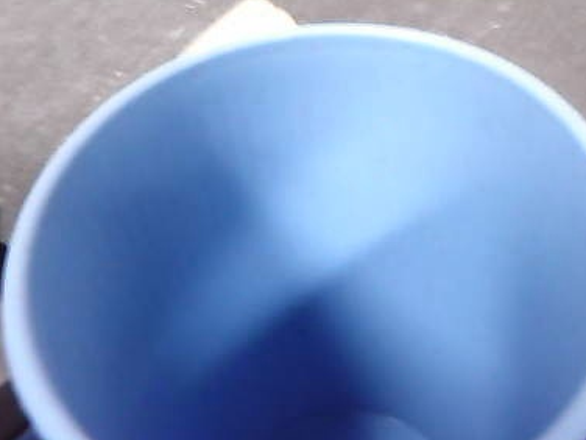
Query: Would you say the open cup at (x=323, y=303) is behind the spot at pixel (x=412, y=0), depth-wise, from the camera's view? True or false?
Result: False.
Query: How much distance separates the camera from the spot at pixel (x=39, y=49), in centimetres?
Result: 57.0 centimetres.
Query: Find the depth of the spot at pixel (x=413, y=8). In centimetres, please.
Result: 56.5 centimetres.
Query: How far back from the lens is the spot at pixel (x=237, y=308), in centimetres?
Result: 13.4 centimetres.
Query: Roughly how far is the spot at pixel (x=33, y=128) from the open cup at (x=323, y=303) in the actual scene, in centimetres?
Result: 42.4 centimetres.
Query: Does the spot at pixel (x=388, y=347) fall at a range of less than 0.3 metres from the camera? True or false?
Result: True.
